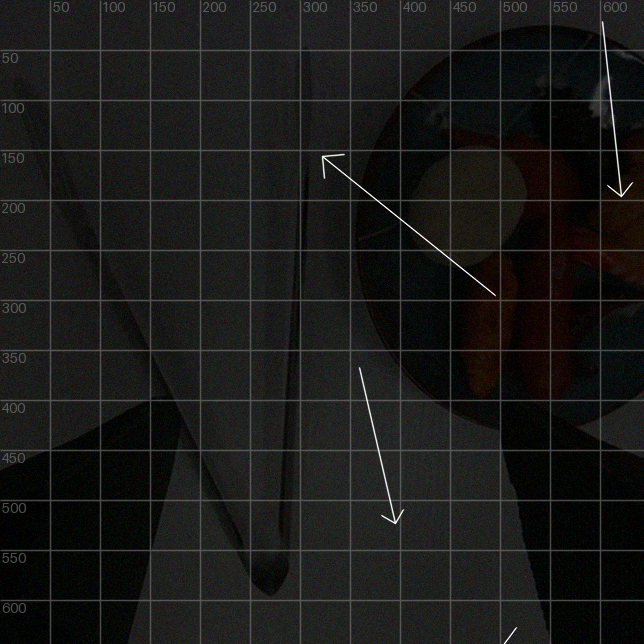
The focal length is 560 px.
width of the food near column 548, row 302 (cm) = 3
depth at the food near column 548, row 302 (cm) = 29
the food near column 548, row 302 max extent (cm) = 9
